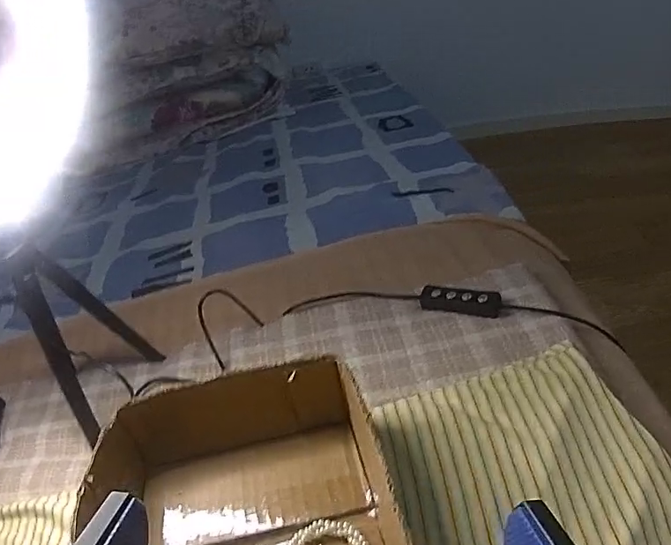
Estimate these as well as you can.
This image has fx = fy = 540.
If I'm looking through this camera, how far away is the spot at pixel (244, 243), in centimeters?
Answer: 68
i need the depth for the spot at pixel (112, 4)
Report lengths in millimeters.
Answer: 1348
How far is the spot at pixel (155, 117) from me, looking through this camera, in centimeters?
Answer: 108
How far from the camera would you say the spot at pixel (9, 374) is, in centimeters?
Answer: 52
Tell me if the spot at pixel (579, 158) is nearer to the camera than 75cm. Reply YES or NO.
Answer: NO
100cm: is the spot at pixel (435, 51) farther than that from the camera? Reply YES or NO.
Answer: YES
